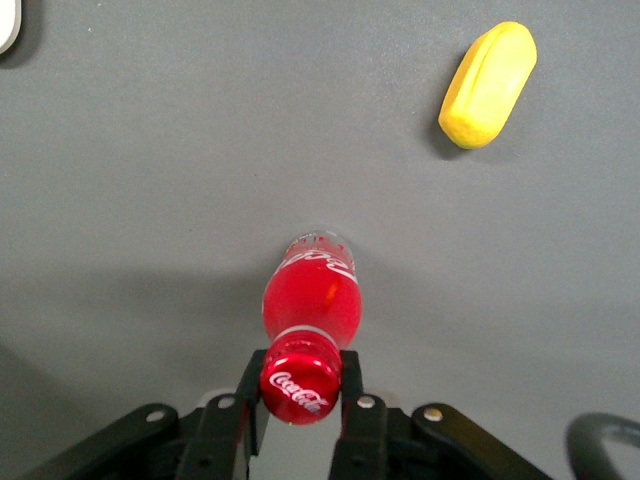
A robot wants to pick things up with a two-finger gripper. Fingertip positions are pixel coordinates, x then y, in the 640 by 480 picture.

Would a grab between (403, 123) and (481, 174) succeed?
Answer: No

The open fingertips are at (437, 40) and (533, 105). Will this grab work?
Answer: Yes

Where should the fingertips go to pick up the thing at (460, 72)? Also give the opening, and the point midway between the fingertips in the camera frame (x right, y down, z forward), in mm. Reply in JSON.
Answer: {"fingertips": [[419, 117], [539, 72]], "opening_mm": 88, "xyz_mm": [108, -102, 268]}

